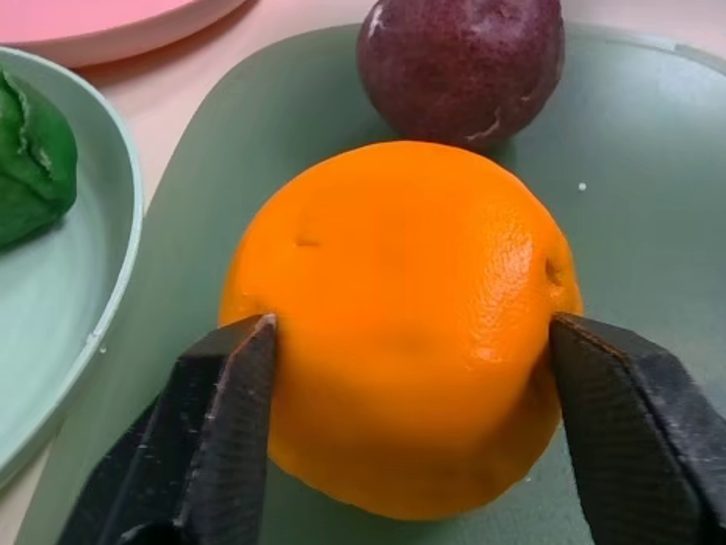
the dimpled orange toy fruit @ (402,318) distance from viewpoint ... 96 millimeters.
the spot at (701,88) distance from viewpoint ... 218 millimeters.
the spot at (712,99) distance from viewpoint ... 214 millimeters.
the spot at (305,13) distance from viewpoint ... 255 millimeters.
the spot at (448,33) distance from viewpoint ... 162 millimeters.
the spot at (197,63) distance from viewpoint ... 239 millimeters.
